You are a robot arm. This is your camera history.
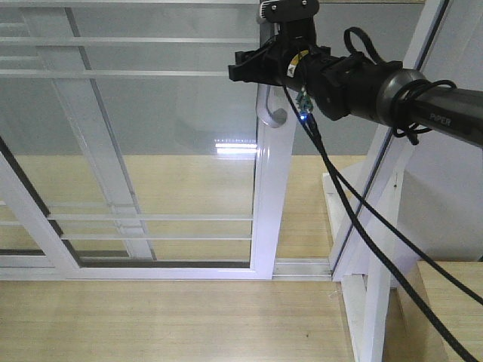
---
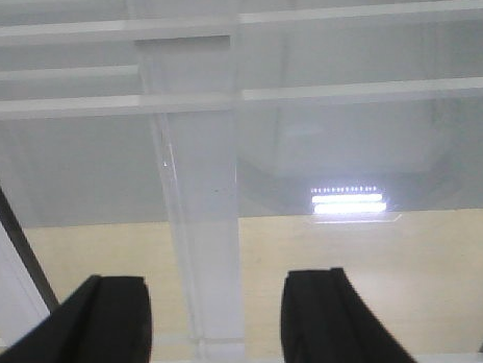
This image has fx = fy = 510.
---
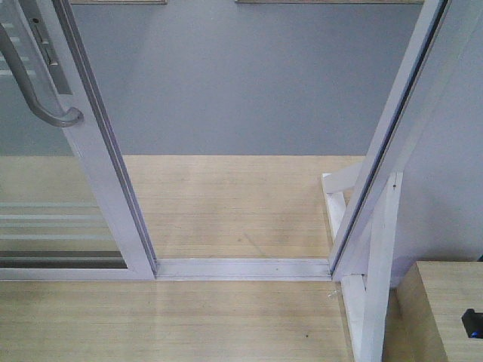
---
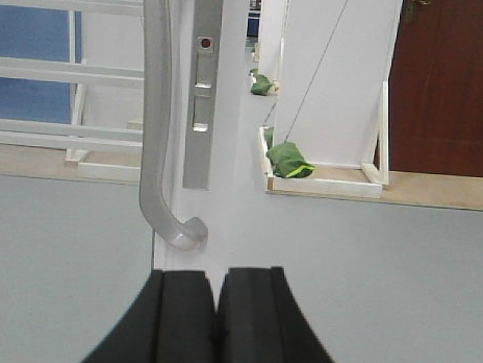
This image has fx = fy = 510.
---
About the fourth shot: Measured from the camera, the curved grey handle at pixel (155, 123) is 443 mm away.
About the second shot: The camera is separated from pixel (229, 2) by 388 mm.
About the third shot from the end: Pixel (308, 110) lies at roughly 451 mm from the camera.
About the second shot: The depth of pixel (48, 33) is 418 mm.
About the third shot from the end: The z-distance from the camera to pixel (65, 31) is 418 mm.
